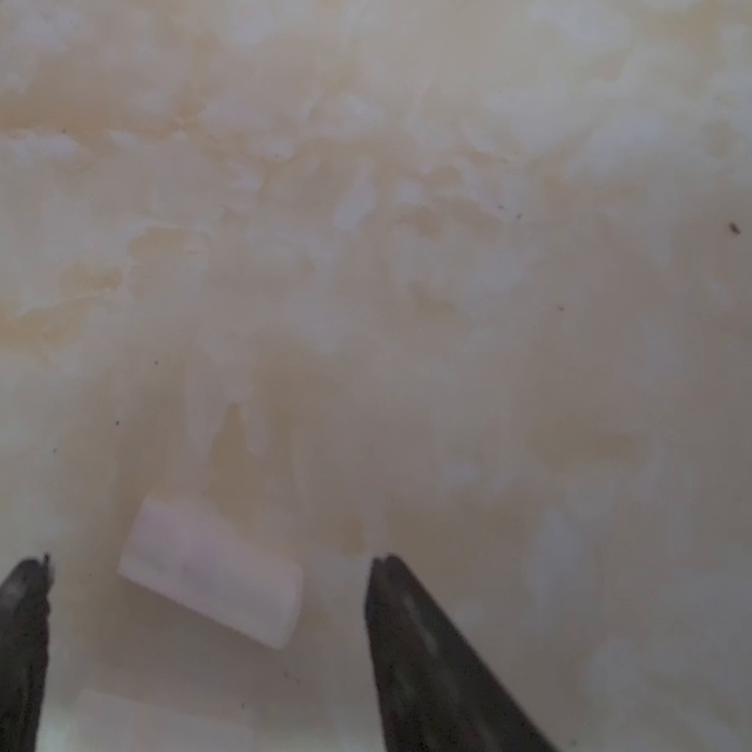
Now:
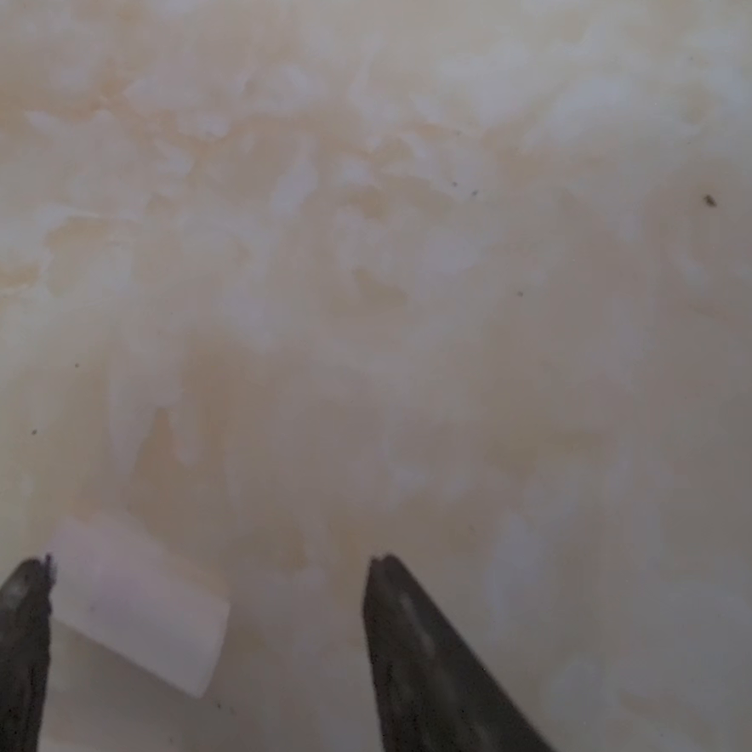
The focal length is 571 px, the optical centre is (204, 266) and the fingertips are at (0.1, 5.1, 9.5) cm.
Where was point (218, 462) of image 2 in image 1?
[285, 454]
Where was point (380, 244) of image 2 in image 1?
[433, 260]
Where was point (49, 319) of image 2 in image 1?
[131, 320]
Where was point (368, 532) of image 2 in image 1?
[418, 522]
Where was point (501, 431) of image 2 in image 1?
[542, 434]
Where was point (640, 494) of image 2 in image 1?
[669, 494]
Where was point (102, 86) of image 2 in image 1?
[179, 109]
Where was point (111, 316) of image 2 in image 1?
[187, 318]
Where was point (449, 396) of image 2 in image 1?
[495, 401]
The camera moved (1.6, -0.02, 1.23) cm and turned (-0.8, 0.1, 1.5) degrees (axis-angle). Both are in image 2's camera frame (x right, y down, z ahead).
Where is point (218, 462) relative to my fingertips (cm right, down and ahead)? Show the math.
Same point in image 1: (285, 454)
Lens distortion: small
Corrected for the turn = (285, 454) rotated by (0.8, -0.1, -1.5) degrees = (288, 443)
Shift in x = 288 - 218 = 70 px
Pixels from centre = 288 - 204 = 84 px
Depth = (focal length × move right - pixels from centre × move ahead) / shift = (571 × 1.6 - 84 × 1.23) / 70 = (913.6 - 103.32) / 70 = 810.28 / 70 = 11.6 cm
Right of the camera ≈ 0.3 cm
Down from the camera ≈ 3.7 cm
Offset = (right, down, depth) - fingertips = (0.3, 3.7, 11.6) - (0.1, 5.1, 9.5) = (0.2, -1.4, 2.1) cm
If I closed now, would that point be between the fingertips? no
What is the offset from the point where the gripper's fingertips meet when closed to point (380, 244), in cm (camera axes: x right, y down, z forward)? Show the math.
Same point in image 1: (433, 260)
Lens distortion: small
Corrected for the turn = (433, 260) rotated by (0.8, -0.1, -1.5) degrees = (432, 246)
Shift in x = 432 - 380 = 52 px
Pixels from centre = 432 - 204 = 228 px
Depth = (focal length × move right - pixels from centre × move ahead) / shift = (571 × 1.6 - 228 × 1.23) / 52 = (913.6 - 280.44) / 52 = 633.16 / 52 = 12.2 cm
Right of the camera = (x - centre x) × depth / focal length = (380 - 204) × 12.2 / 571 = 3.8 cm
Down from the camera = (y - centre y) × depth / focal length = (244 - 266) × 12.2 / 571 = -0.5 cm
Offset = (right, down, depth) - fingertips = (3.8, -0.5, 12.2) - (0.1, 5.1, 9.5) = (3.7, -5.6, 2.7) cm
If I closed now, would that point be between the fingertips? no
